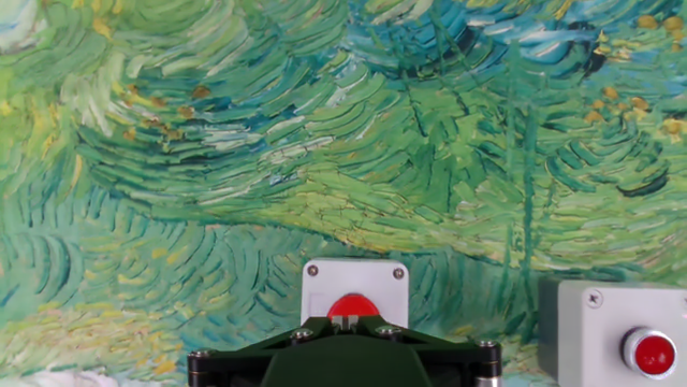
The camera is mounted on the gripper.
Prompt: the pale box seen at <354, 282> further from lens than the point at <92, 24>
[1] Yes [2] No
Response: 2

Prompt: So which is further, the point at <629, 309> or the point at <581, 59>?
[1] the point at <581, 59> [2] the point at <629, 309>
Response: 1

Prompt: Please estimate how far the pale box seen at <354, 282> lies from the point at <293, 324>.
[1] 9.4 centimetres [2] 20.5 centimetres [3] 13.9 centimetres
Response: 1

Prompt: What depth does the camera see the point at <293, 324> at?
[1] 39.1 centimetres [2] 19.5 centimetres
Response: 1

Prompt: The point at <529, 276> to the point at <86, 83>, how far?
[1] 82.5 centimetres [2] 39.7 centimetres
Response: 2

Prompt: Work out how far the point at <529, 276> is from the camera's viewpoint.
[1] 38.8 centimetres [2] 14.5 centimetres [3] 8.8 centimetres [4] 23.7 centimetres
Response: 1

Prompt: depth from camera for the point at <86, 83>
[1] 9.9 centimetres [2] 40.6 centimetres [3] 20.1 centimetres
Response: 2

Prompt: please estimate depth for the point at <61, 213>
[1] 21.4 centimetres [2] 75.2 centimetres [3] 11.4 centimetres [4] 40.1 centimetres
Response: 4

